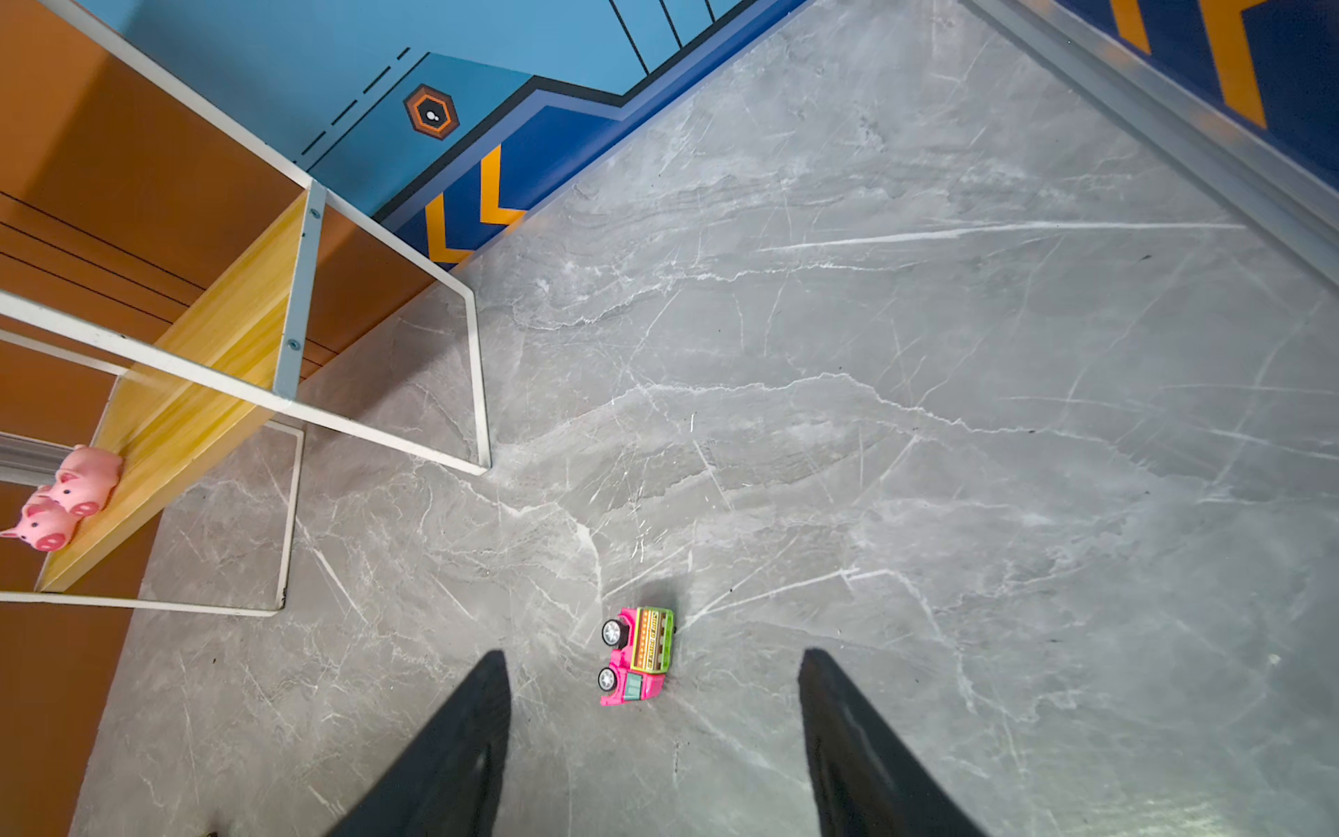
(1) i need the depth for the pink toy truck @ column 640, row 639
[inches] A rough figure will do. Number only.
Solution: 10
